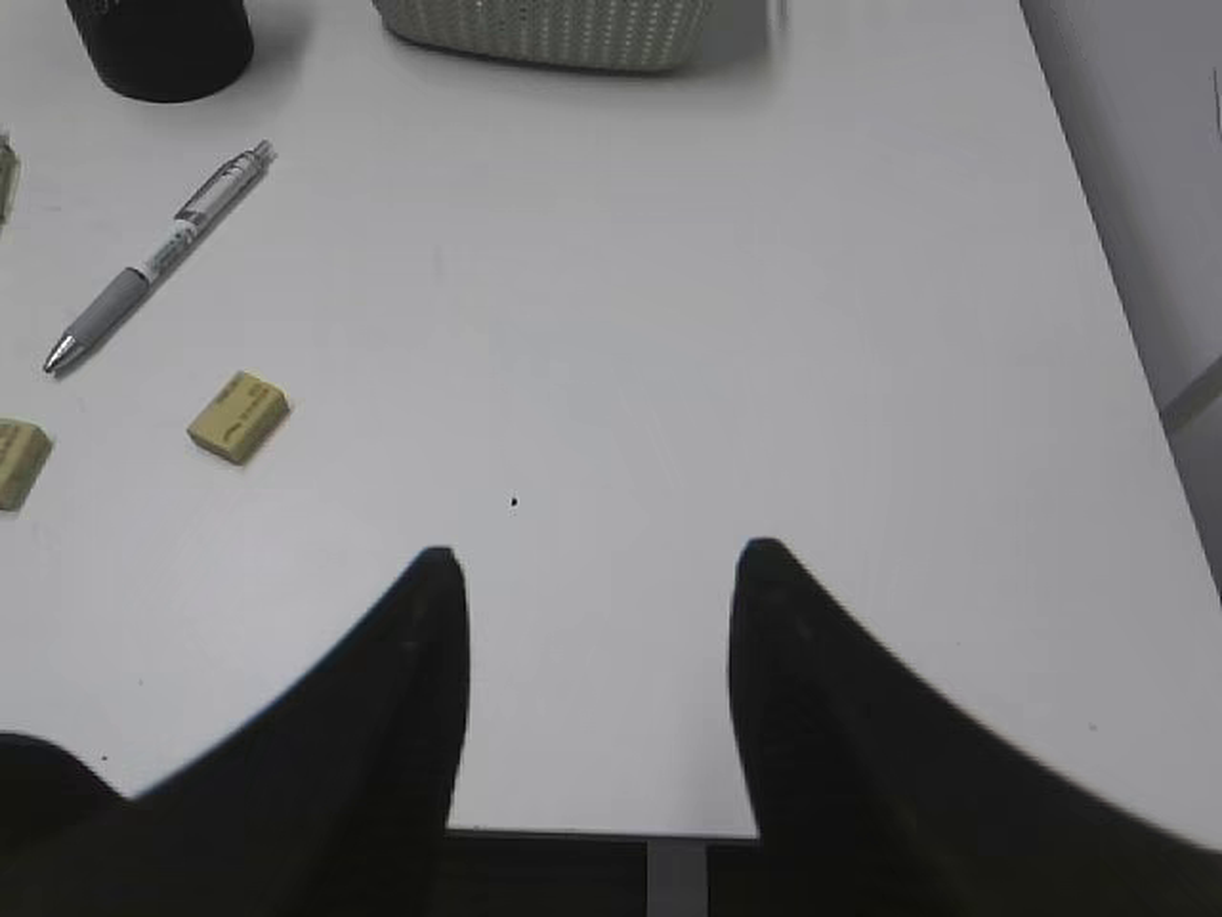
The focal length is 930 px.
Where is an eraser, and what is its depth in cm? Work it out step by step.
Position in the image: (239, 419)
Opposite edges: (211, 451), (270, 383)
Size in the image = √((270 − 211)² + (451 − 383)²) = 90 px
Physical size ≈ 3.3 cm
Depth = focal length × physical size ÷ size in the image = 930 × 3.3 ÷ 90 = 34.1 cm
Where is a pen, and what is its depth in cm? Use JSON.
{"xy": [163, 258], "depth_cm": 39.0}
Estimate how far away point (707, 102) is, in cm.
48.4
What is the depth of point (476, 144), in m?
0.453
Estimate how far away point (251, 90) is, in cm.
45.7
